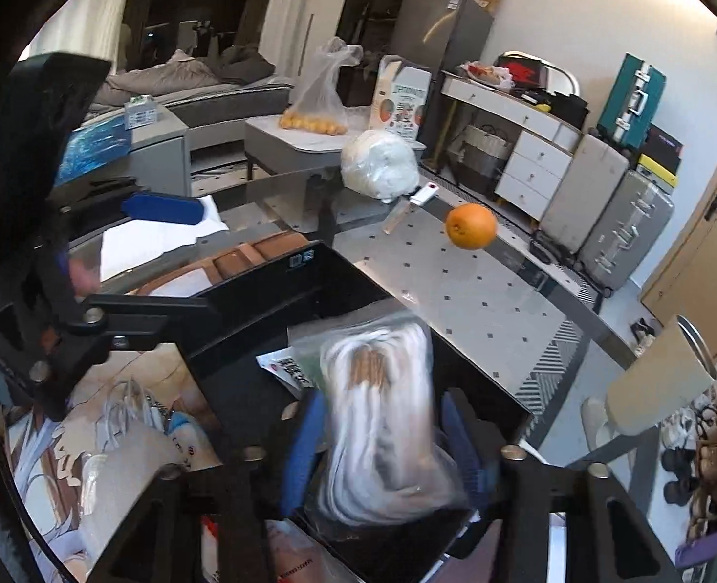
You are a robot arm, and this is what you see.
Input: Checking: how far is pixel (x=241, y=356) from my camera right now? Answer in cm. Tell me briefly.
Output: In this image, the depth of pixel (x=241, y=356) is roughly 19.3 cm.
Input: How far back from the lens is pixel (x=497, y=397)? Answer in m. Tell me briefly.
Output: The camera is separated from pixel (x=497, y=397) by 0.140 m.
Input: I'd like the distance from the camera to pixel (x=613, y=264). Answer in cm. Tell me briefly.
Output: In this image, the depth of pixel (x=613, y=264) is roughly 120.1 cm.
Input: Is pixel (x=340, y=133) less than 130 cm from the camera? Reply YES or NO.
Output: YES
